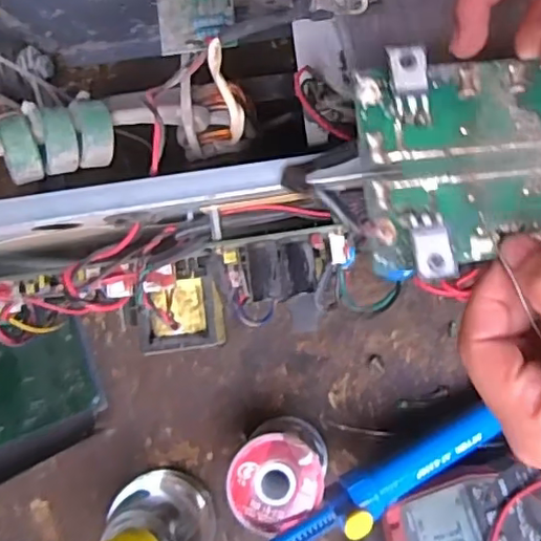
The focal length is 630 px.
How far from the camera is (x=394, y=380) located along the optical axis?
49.5 cm

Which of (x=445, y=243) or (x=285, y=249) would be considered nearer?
(x=445, y=243)

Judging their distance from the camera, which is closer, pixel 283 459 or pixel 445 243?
pixel 445 243

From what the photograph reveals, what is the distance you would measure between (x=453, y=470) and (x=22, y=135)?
0.347 metres

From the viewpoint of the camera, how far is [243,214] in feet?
1.093

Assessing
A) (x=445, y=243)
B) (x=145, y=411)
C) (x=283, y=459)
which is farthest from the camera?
(x=145, y=411)

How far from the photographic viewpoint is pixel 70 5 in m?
0.466

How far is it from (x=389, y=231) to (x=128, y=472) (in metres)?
0.357

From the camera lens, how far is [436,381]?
0.491 meters

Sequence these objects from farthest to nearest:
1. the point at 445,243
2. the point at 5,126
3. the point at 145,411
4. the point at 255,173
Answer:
the point at 145,411 → the point at 5,126 → the point at 255,173 → the point at 445,243

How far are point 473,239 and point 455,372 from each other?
0.258m

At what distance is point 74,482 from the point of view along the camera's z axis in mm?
537

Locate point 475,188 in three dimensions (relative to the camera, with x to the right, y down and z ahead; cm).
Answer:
(8.8, -3.5, 25.6)

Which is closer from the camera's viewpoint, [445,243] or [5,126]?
[445,243]

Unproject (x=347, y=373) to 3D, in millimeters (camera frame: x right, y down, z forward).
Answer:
(63, 80, 500)

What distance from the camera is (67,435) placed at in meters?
0.456

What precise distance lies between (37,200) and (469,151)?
21.1cm

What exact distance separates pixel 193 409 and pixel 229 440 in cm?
3.7

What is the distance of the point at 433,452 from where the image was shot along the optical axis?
438mm

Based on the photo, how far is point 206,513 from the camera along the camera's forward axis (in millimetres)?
506

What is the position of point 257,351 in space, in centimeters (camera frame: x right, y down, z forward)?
(-0.8, 6.2, 51.0)

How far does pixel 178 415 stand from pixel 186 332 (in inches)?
6.84

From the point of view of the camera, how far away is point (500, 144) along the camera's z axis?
25.5cm
